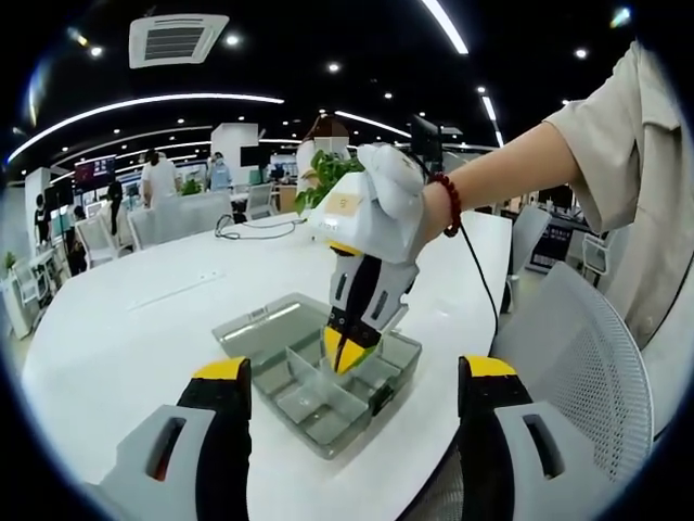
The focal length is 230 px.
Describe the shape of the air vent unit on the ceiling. The ceiling vent unit is roughly square with rounded corners.
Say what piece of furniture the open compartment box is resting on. The open compartment box is resting on a white table.
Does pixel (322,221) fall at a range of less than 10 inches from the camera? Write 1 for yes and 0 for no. 1
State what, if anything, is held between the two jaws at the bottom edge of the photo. Nothing; the jaws are open and empty.
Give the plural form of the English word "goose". Geese
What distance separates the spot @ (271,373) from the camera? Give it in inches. 8.8
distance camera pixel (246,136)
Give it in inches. 189.6
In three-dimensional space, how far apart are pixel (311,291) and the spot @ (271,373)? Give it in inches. 9.6
